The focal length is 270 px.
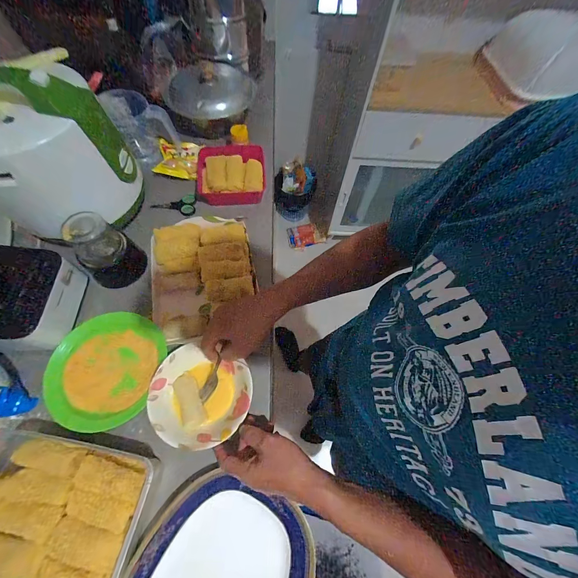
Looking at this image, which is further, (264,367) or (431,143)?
(431,143)

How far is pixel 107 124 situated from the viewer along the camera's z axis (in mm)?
498

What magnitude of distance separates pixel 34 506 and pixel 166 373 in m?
0.22

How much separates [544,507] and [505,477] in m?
0.02

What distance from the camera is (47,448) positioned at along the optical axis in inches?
15.42

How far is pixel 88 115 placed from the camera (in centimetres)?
46.3

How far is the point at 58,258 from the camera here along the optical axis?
0.50m

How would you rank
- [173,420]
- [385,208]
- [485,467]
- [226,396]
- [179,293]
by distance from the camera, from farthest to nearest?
1. [385,208]
2. [179,293]
3. [226,396]
4. [173,420]
5. [485,467]

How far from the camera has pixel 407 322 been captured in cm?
27.7

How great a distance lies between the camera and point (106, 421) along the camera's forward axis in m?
0.45

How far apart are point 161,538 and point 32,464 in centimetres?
21.2

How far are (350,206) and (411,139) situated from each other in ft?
1.31

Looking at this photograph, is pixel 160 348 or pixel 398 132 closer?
pixel 160 348

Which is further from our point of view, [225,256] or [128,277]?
[128,277]

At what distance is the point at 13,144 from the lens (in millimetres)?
405

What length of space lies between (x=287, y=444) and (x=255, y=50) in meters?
1.04

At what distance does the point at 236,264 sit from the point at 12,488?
454 mm

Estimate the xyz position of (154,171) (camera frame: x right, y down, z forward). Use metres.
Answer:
(-0.340, -0.297, 0.685)

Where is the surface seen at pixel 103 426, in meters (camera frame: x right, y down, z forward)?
(-0.308, 0.228, 0.448)

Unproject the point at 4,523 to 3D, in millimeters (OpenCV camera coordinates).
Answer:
(-372, 306, 354)

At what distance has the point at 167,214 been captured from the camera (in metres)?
0.66

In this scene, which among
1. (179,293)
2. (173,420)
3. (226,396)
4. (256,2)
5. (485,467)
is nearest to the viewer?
(485,467)

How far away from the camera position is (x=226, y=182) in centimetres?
65.3
